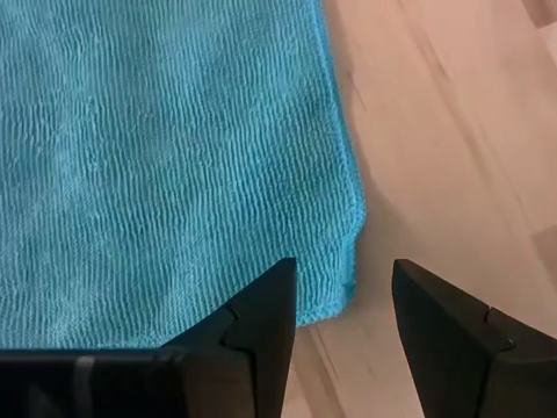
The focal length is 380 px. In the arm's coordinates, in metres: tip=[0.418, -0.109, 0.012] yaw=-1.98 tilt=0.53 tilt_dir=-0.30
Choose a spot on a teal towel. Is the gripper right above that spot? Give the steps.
Teal towel: pixel (150, 172)
Going straight down, the gripper lands at: (350, 278)
Gap right in the image ≈ -0.075 m
Gap up in the image ≈ 0.039 m
Image right, in the arm's axes = (cos(yaw), sin(yaw)) = (cos(-1.98), sin(-1.98)) = (-0.398, -0.917)
Image up, in the arm's axes = (-sin(yaw), cos(yaw)) = (0.917, -0.398)
Move = gap right × image right + gap up × image up = -0.075 × (-0.398, -0.917) + 0.039 × (0.917, -0.398) = (0.066, 0.053) m
Target = tip + move = (0.418, -0.109) + (0.066, 0.053) = (0.484, -0.056) m
Length of the move = √(0.066² + 0.053²) = 0.085 m
Lined up (within 0.02 m)? 0.085 ≥ 0.02, so no
